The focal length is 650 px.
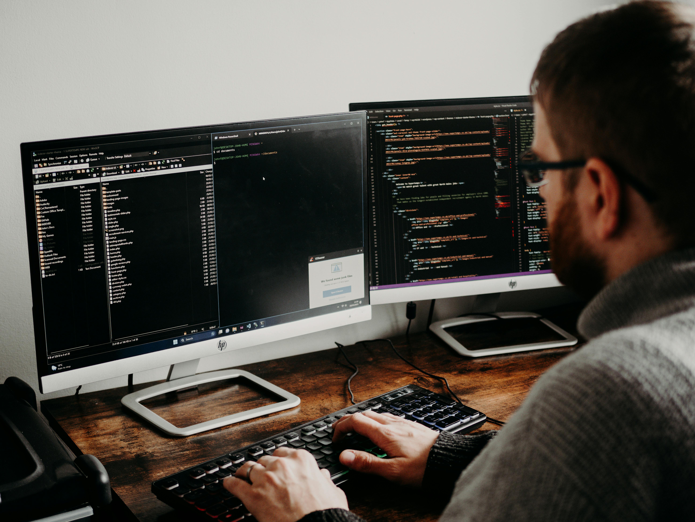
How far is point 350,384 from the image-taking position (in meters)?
1.33

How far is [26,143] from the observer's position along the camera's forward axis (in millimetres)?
972

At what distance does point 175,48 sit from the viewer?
1.32m

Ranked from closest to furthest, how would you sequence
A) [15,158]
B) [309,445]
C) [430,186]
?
[309,445] < [15,158] < [430,186]

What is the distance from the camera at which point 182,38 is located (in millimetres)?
1326

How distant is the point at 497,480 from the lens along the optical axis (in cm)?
59

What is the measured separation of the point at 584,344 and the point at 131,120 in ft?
3.67

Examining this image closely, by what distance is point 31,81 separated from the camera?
3.94 feet

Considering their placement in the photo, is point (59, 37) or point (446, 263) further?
point (446, 263)

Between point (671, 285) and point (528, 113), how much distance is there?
0.95 m

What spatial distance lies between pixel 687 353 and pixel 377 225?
0.92 metres

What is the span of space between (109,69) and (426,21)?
0.77 m

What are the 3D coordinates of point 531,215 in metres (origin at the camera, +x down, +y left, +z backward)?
(-0.11, -0.44, -1.55)

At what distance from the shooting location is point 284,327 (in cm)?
129

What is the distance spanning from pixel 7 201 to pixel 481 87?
1.15 meters

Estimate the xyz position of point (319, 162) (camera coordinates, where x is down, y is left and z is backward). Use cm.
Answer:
(-19, 5, -127)

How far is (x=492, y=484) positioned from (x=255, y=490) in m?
0.37

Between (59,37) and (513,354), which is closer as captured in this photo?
(59,37)

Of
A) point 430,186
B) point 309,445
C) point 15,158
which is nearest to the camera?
point 309,445

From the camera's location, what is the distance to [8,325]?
1.25 metres

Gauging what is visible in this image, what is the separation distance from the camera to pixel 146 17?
50.5 inches

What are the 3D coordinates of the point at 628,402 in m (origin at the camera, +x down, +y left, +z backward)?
(0.12, -0.23, -0.53)
